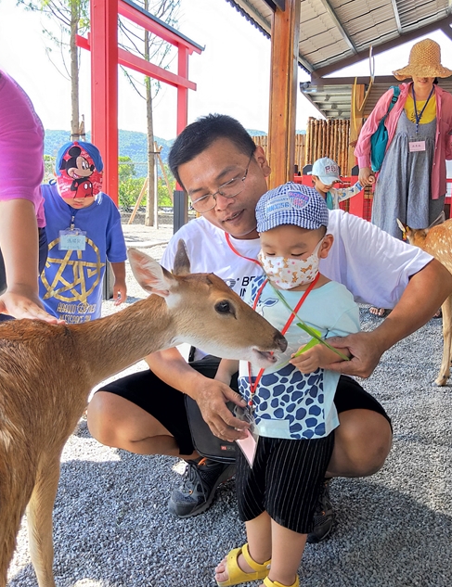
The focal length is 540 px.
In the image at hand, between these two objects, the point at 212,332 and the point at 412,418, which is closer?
the point at 212,332

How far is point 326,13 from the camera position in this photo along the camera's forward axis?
5118 mm

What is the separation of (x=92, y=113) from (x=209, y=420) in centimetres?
106

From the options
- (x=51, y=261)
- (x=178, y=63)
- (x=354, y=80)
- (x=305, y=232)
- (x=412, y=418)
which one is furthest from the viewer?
(x=354, y=80)

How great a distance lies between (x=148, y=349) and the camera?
57.3 inches

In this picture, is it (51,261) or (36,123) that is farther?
(51,261)

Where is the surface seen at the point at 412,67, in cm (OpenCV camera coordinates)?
(123, -149, 348)

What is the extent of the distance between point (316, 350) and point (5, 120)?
0.98 meters

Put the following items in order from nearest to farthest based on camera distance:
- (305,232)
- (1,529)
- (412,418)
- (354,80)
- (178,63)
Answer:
(1,529), (305,232), (178,63), (412,418), (354,80)

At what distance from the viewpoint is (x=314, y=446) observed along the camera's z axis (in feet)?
5.02

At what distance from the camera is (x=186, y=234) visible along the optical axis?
1846mm

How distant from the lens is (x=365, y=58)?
7.28 meters

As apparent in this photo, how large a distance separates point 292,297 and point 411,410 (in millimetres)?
2052

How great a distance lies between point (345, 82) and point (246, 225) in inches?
370

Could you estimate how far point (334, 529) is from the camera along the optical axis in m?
2.05

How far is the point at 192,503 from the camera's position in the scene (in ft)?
6.99

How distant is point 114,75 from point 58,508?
5.14 ft

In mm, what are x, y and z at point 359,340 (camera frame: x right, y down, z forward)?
(349, 123, 1417)

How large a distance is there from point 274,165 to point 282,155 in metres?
0.09

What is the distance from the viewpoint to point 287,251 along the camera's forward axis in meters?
1.36

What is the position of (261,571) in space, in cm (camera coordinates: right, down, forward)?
(11, 86, 172)

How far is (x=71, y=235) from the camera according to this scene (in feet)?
6.01

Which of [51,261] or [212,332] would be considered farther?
[51,261]
